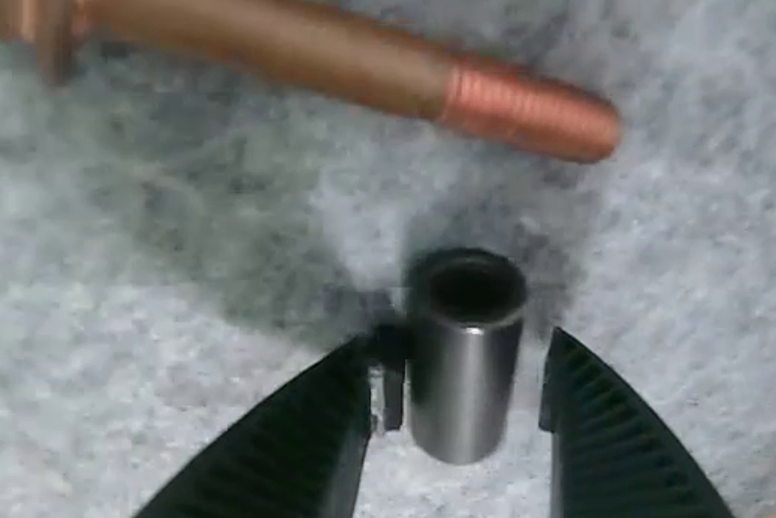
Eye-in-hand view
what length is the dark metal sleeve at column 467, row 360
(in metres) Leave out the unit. 0.036
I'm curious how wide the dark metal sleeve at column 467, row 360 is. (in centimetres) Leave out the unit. 1.7
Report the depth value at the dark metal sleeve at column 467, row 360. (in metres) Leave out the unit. 0.098
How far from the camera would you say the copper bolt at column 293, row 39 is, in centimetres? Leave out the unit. 7.6
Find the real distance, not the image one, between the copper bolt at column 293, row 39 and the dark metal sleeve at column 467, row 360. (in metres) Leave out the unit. 0.050
